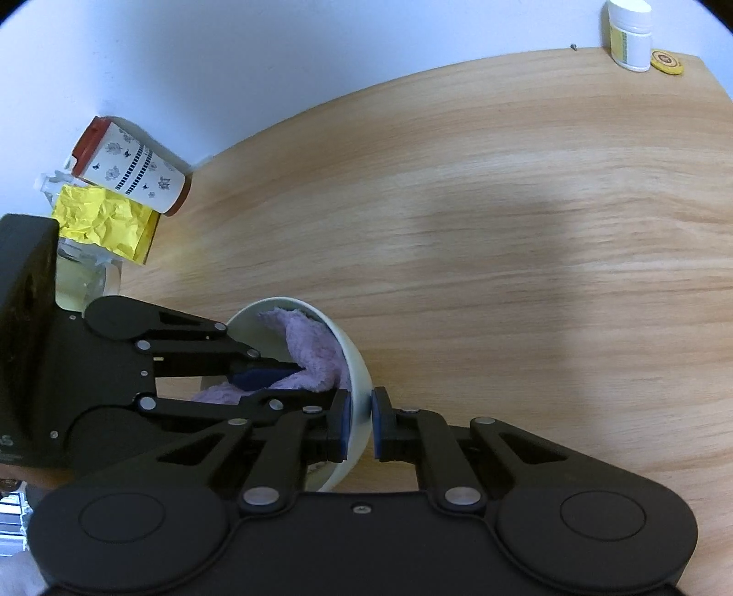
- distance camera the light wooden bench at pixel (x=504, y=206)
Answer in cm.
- 20.6 cm from the camera.
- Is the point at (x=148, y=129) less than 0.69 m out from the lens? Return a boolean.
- True
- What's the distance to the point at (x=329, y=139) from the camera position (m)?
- Roughly 0.299 m.
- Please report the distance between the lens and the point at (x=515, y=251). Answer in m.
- Around 0.197 m.
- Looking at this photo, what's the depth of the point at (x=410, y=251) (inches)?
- Estimated at 9.1 in.
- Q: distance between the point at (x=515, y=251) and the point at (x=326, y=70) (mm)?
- roughly 257 mm
